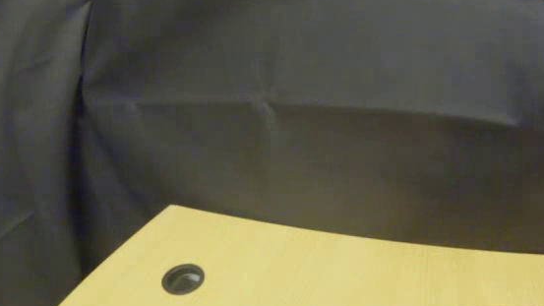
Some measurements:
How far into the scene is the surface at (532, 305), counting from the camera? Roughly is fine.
8 inches
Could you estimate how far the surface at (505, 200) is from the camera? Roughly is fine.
12 inches
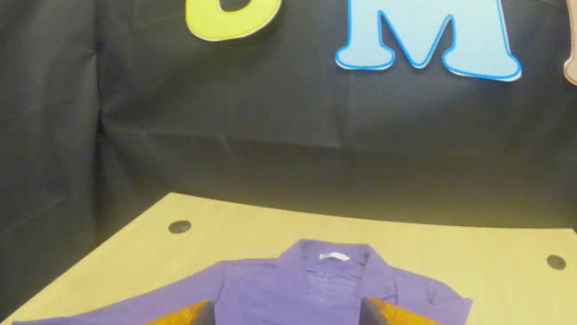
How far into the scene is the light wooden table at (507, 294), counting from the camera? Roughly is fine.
12 inches
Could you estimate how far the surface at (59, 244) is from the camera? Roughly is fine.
31 inches
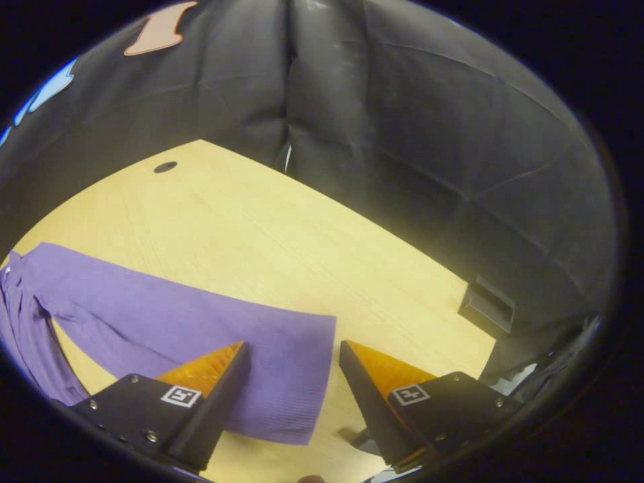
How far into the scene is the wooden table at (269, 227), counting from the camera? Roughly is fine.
9 inches
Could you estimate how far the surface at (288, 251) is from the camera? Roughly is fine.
8 inches
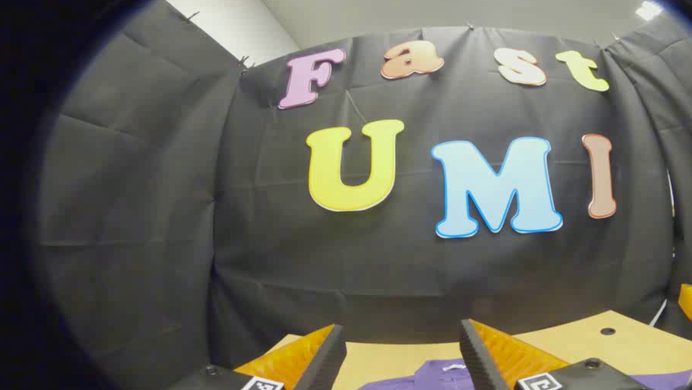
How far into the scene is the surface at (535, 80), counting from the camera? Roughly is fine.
26 inches
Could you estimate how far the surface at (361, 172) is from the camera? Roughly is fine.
33 inches
